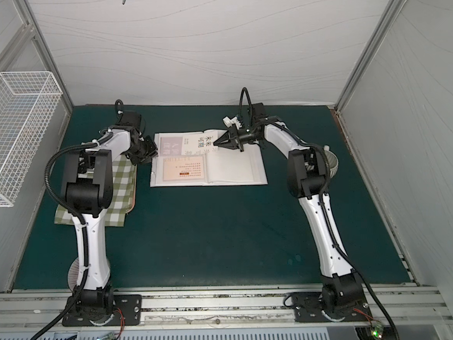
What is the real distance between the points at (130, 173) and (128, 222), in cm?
17.9
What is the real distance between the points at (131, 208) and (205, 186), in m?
0.26
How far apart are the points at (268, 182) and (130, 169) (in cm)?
49.3
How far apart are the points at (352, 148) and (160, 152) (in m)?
0.78
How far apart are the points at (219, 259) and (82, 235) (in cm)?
42.3
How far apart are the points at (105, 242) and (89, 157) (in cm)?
21.1
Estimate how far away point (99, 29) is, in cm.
99.1
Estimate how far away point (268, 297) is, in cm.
78.3
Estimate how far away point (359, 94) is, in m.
1.16
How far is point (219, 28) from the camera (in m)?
0.99
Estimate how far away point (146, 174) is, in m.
1.01
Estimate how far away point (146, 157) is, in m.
0.96
